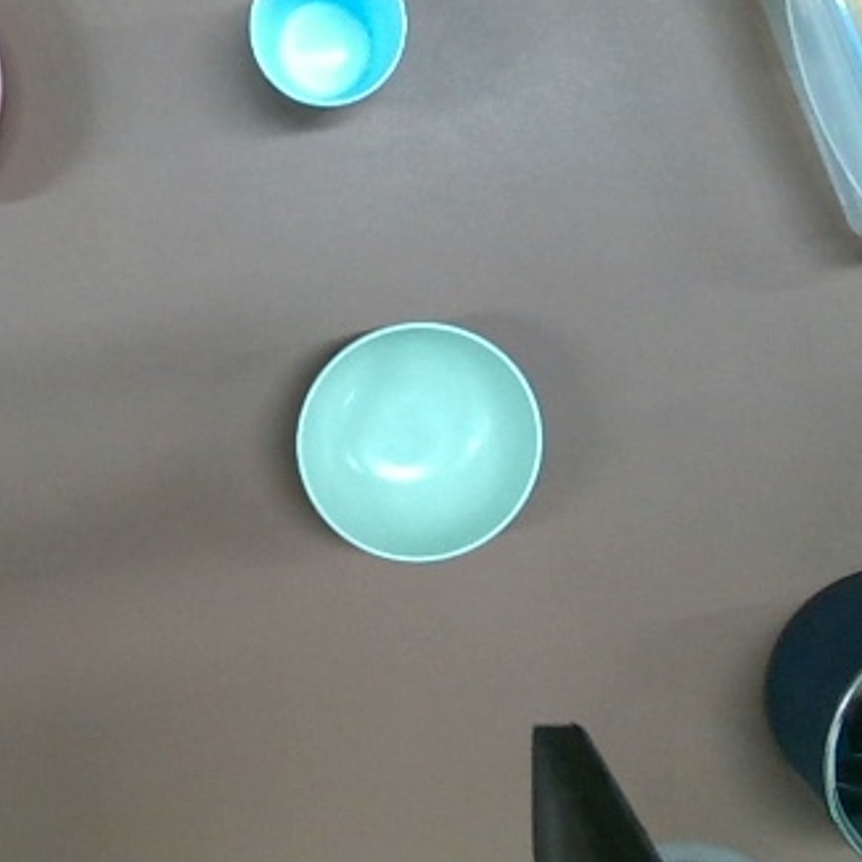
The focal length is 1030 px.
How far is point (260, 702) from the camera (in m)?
0.641
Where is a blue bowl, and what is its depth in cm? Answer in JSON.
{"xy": [329, 14], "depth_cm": 56.7}
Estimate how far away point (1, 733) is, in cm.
64.4
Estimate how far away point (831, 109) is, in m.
0.537
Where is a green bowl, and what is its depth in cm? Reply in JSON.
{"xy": [421, 424], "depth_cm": 61.1}
